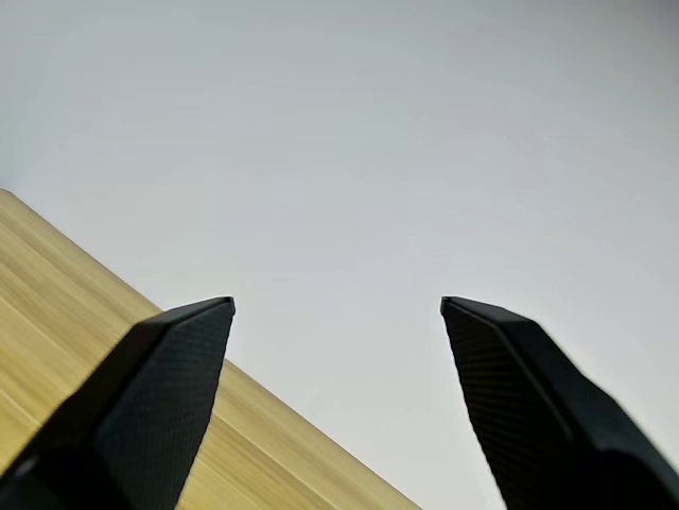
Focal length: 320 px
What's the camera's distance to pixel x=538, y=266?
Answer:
62.7 cm.
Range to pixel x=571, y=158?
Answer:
61.5 cm.
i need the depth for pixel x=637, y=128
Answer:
60.2 cm.
